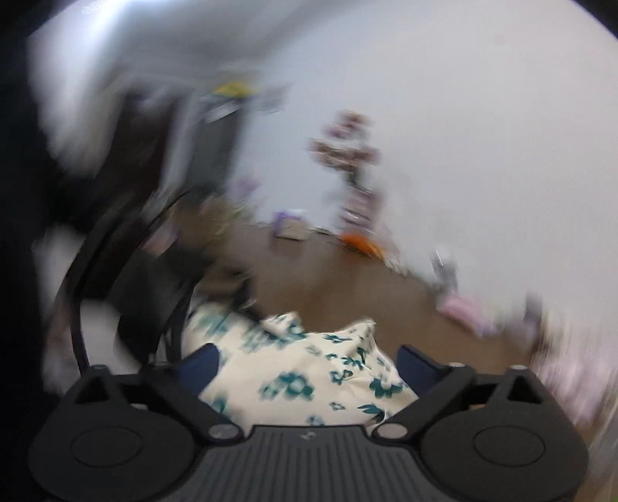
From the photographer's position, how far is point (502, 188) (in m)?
0.77

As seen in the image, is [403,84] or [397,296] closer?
[397,296]

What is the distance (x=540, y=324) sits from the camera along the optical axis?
1.954 ft

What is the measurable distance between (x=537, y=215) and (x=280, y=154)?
188.0 cm

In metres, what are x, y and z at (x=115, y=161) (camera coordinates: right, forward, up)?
(-2.714, 3.132, 1.664)

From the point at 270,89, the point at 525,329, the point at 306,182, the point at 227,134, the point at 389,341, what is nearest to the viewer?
the point at 389,341

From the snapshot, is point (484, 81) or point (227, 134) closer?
point (484, 81)

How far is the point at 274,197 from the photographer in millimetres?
2118

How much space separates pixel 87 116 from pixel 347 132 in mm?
3684

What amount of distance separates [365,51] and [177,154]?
3117 mm

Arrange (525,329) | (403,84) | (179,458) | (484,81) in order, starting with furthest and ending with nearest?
(403,84) > (484,81) > (525,329) > (179,458)

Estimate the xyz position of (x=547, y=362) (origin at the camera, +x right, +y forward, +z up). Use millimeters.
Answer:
(476, 411, -164)

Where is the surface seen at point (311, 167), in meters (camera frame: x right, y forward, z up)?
(0.013, 1.731, 0.713)

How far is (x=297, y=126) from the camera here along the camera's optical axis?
6.266 ft

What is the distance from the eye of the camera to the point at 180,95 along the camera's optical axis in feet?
10.65

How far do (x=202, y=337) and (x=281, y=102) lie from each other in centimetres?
251.1

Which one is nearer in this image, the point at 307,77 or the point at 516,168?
the point at 516,168

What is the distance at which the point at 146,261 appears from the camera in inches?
6.64

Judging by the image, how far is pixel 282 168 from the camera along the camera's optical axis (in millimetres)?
2041

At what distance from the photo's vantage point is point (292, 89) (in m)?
2.02

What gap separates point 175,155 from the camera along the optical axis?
3.48 m

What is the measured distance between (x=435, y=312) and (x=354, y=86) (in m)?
1.45

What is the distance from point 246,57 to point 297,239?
12.003 feet
